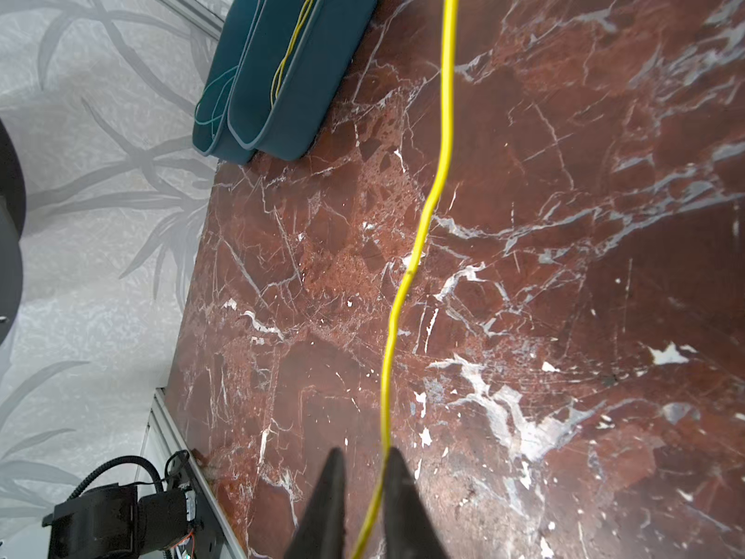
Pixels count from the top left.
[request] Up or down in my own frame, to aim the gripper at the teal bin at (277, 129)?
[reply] up
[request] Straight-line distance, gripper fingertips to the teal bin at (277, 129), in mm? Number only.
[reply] 345
